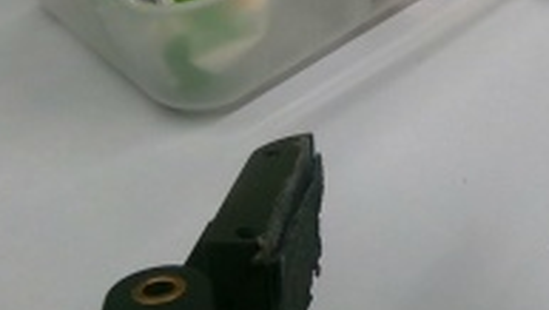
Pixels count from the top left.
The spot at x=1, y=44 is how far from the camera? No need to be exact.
approx. 27 centimeters
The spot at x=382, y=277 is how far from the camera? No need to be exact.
approx. 17 centimeters
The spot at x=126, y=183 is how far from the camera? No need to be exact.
approx. 21 centimeters
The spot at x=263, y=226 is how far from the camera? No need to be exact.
approx. 8 centimeters
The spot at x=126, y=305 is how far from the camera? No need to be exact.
approx. 7 centimeters
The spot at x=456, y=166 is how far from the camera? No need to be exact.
approx. 20 centimeters
